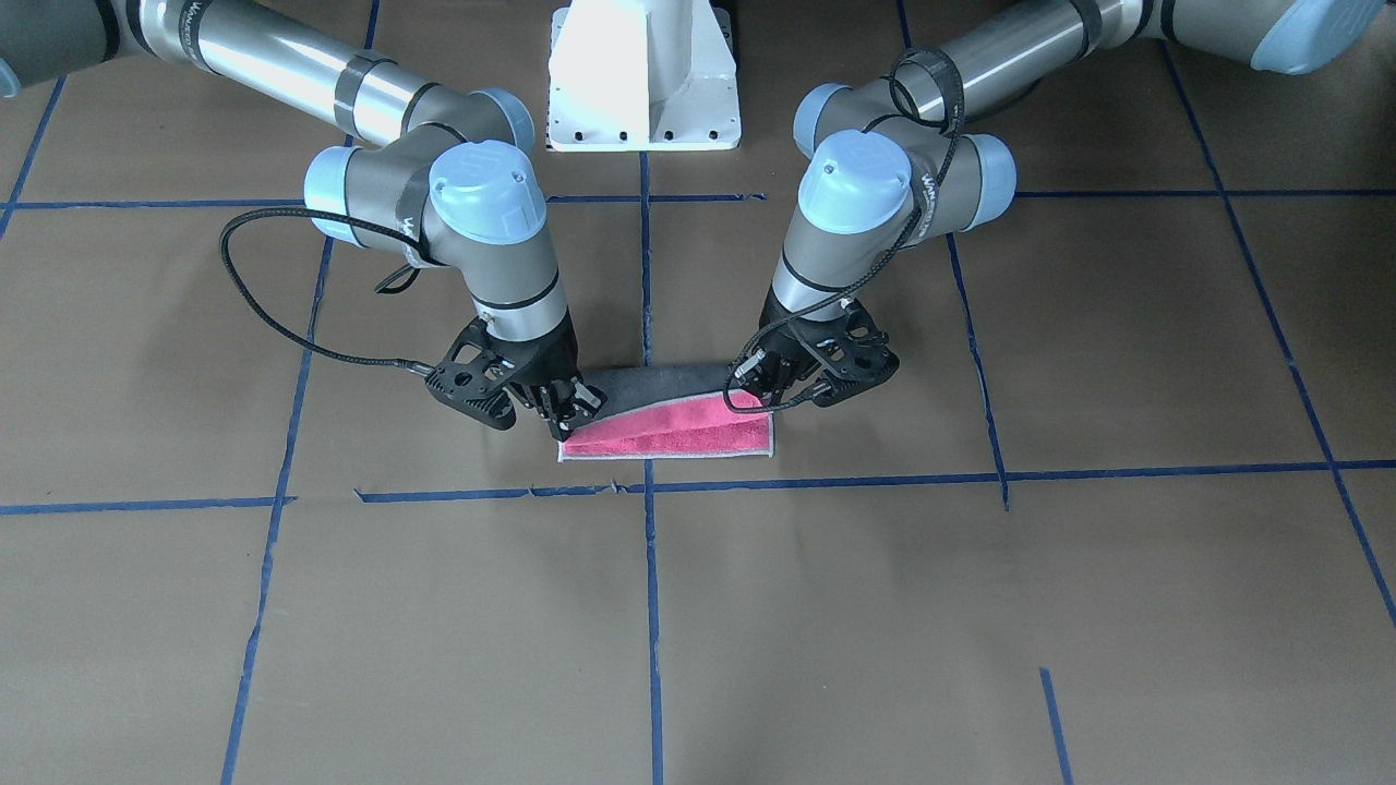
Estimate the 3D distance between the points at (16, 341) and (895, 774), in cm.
108.4
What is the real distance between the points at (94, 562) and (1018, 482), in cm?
99.3
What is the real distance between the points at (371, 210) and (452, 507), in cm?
35.8
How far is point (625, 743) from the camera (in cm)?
72.9
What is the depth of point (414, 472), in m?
0.83
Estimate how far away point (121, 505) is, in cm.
80.7
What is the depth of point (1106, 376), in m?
0.92
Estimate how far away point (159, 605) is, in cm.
76.3
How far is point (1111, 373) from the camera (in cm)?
92.0
